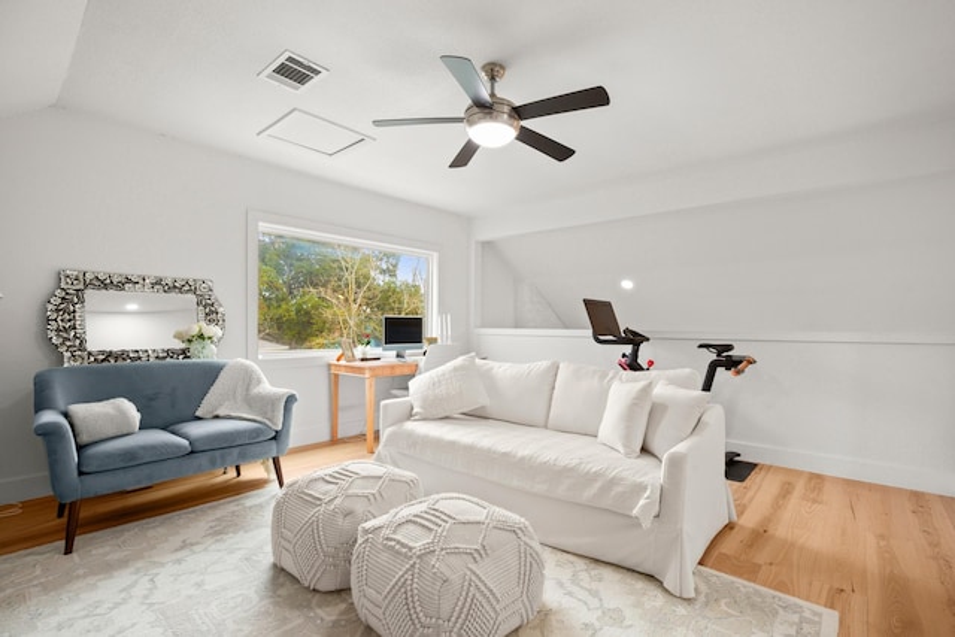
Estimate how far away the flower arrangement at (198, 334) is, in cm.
339.6
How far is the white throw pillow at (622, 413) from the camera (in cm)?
243.6
